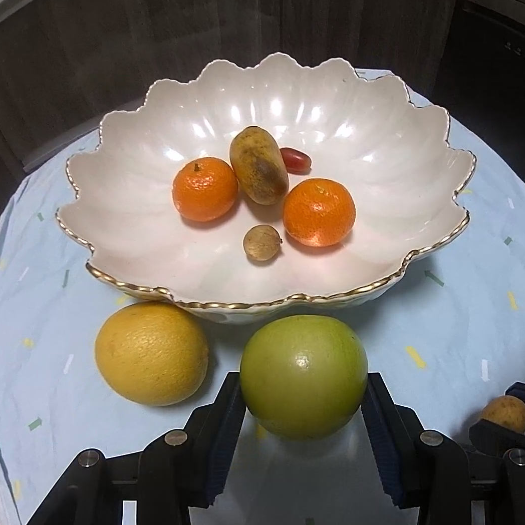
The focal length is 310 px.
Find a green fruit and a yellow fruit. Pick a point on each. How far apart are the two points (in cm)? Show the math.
Green fruit: at (305, 364), depth: about 9.4 cm
Yellow fruit: at (152, 351), depth: about 12.1 cm
Difference in the image plane: about 6.6 cm
Depth difference = 12.1 - 9.4 = 2.7 cm
Straight-line distance = sqrt(difference in the image plane^2 + depth difference^2) = sqrt(6.6^2 + 2.7^2) = 7.1 cm
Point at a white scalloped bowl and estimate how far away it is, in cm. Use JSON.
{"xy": [363, 134], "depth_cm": 24.4}
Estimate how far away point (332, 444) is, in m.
0.148
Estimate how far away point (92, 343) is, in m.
0.166
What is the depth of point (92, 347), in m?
0.165
